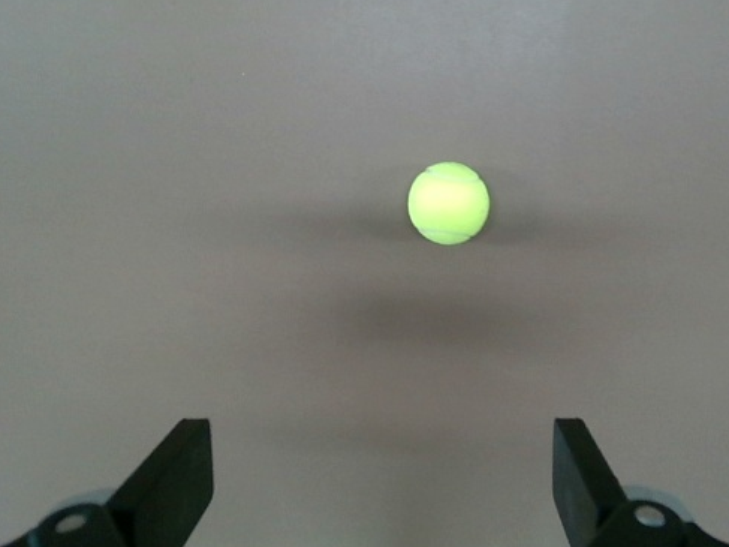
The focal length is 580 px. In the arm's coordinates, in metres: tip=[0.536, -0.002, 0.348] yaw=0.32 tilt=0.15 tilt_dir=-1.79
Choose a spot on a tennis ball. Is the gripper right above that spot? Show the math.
Tennis ball: at (449, 203)
Spot straight below the gripper: (436, 205)
Gap right in the image ≈ 0.010 m
Gap up in the image ≈ 0.002 m
Image right, in the arm's axes = (cos(yaw), sin(yaw)) = (cos(0.32), sin(0.32)) = (0.949, 0.315)
Image up, in the arm's axes = (-sin(yaw), cos(yaw)) = (-0.315, 0.949)
Move = gap right × image right + gap up × image up = 0.010 × (0.949, 0.315) + 0.002 × (-0.315, 0.949) = (0.009, 0.005) m
New position = tip + move = (0.536, -0.002) + (0.009, 0.005) = (0.545, 0.003) m
Distance to move = √(0.009² + 0.005²) = 0.010 m
Lined up (within 0.02 m)? 0.010 < 0.02, so yes
